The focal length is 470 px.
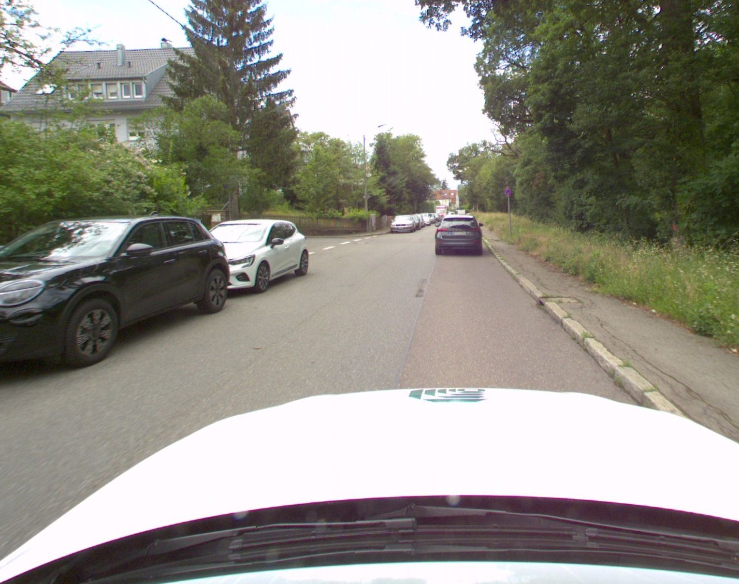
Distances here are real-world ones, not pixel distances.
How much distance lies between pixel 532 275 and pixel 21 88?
10525mm

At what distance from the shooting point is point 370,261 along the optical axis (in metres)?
15.1

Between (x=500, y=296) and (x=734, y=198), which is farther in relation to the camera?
(x=734, y=198)

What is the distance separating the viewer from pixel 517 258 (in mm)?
14212

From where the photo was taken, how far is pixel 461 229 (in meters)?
15.7

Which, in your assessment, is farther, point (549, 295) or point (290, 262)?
point (290, 262)

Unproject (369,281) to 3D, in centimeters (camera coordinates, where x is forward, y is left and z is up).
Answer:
(1080, -5, 26)

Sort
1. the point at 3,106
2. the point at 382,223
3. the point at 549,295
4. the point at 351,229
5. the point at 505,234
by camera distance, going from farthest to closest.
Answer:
1. the point at 382,223
2. the point at 351,229
3. the point at 505,234
4. the point at 3,106
5. the point at 549,295

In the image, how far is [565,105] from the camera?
18254 millimetres

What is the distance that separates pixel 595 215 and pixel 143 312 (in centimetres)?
2076

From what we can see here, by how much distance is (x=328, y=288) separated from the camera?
10.0 m

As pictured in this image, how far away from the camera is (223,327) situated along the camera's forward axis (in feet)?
22.7

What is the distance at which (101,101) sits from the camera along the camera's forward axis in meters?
9.95

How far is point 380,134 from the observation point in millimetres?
62980

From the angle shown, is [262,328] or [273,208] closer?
[262,328]

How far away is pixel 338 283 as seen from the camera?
10779 mm

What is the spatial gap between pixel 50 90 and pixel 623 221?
21154mm

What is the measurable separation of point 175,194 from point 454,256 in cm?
861

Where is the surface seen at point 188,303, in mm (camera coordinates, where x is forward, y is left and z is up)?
(7252, 2492, -111)

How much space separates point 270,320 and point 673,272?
6.03 metres

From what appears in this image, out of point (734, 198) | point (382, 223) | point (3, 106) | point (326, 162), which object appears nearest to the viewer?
point (3, 106)

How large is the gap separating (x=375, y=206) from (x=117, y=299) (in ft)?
122

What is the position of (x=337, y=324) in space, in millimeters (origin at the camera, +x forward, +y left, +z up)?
(6755, 386, -411)
